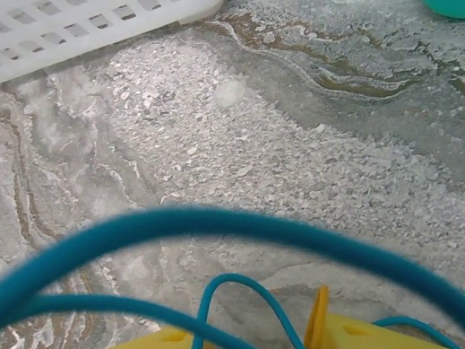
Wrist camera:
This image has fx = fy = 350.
Along the horizontal axis of the image, is the teal basket located at [460, 2] left or right of the white basket located at [30, 27]?
(a) left
(b) right
Answer: b
Is advancing the gripper 8 cm too little to take its fingertips up to the teal basket located at [460, 2]?
(a) No
(b) Yes
Answer: a
